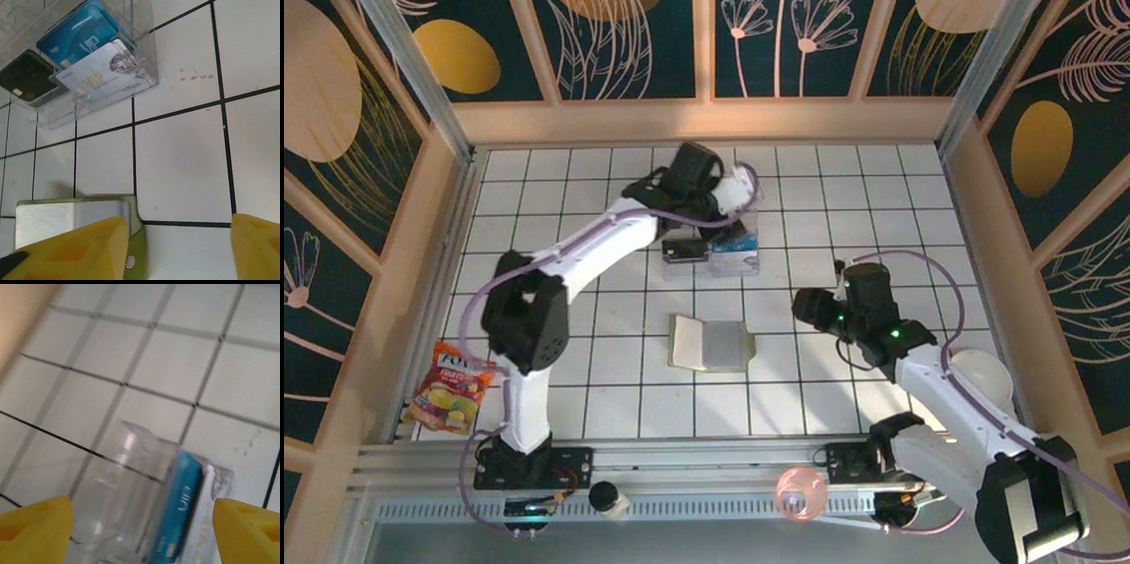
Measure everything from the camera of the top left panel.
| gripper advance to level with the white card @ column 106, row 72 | 162 millimeters |
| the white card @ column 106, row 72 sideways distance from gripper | 68 millimeters to the left |
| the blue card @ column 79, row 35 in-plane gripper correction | 86 millimeters to the left, then 67 millimeters up |
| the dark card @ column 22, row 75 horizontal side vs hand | left |
